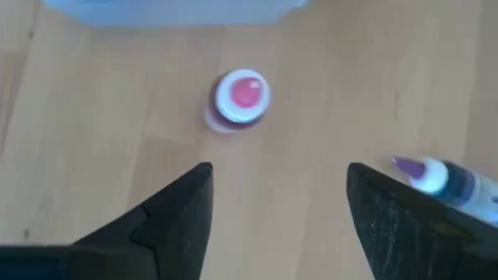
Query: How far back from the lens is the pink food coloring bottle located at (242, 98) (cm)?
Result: approximately 17.2 cm
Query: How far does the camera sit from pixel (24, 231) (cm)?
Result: approximately 23.6 cm
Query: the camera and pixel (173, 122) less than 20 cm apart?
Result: no
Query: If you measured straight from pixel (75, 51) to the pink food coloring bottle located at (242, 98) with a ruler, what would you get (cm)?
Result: approximately 15.4 cm
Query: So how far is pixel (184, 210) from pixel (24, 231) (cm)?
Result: approximately 22.1 cm
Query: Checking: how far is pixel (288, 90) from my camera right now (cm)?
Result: approximately 27.6 cm
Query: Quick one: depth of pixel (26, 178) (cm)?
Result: approximately 23.7 cm
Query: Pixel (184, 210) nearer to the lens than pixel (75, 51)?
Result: yes
